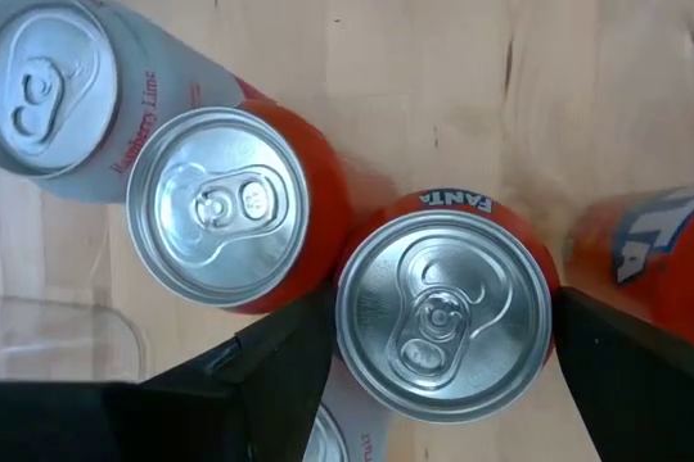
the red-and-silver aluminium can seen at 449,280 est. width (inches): 2.0
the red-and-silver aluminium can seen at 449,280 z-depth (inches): 3.9
